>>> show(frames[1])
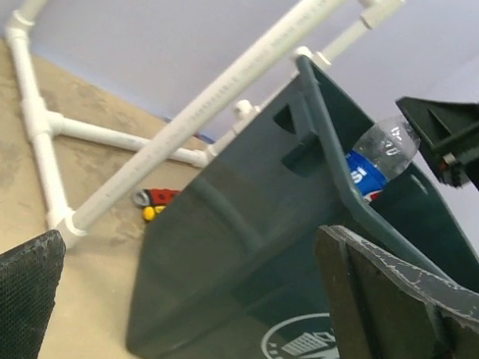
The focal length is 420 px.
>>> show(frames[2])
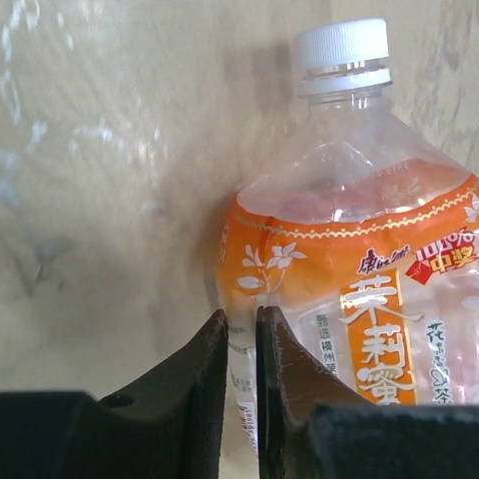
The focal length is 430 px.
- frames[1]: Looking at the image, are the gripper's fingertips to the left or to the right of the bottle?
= left
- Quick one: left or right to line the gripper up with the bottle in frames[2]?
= right
